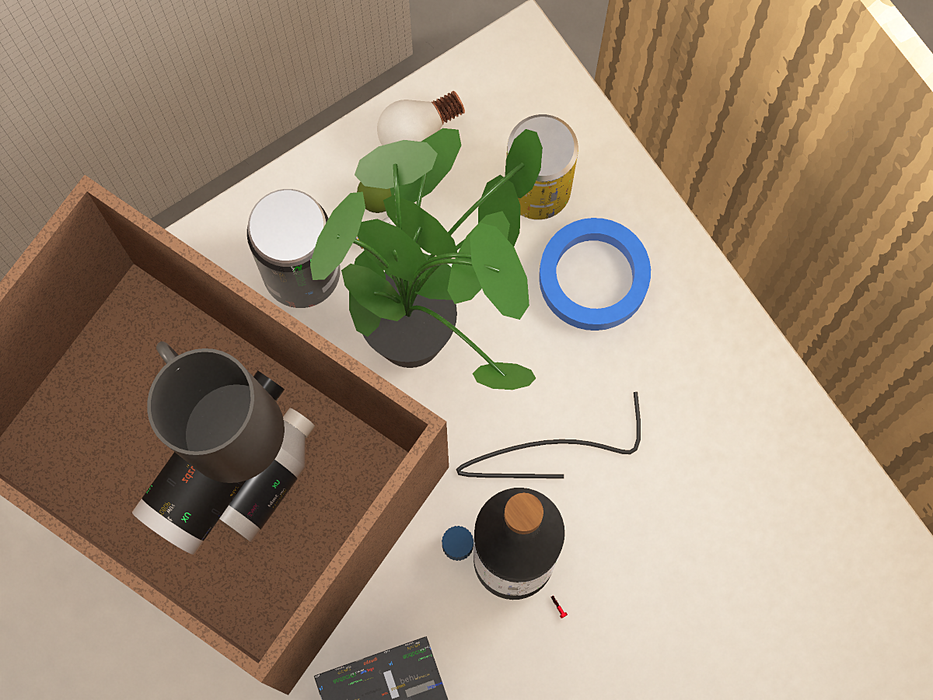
- Checking: how far is the bottle located at (517, 542) from my camera right now? I need it in feet. Return JSON.
- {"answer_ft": 5}
- What's the straight distance from the bottle located at (517, 542) over to the mug located at (213, 413)? I need it in feet. Return JSON.
- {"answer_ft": 1}
- Need depth of the spot at (565, 177) from the camera. I need it in feet. Return JSON.
- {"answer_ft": 5}
